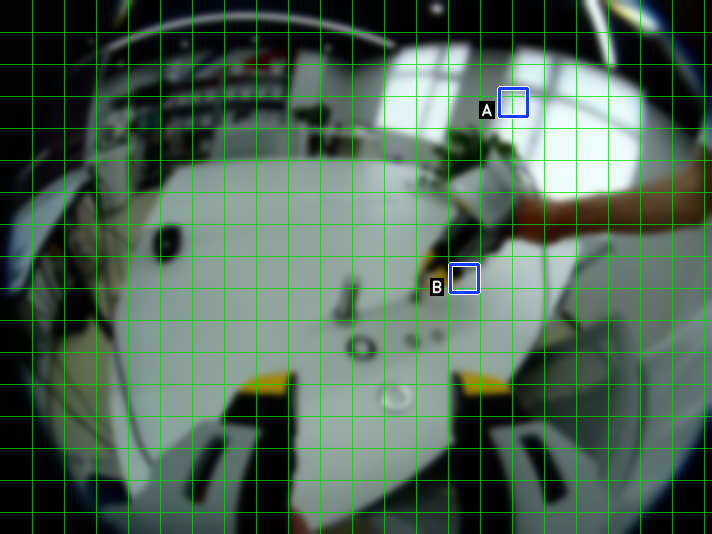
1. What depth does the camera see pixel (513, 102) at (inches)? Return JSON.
{"answer_in": 70}
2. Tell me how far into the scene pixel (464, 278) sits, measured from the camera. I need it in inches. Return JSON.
{"answer_in": 18}
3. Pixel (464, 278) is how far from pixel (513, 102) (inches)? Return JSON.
{"answer_in": 111}
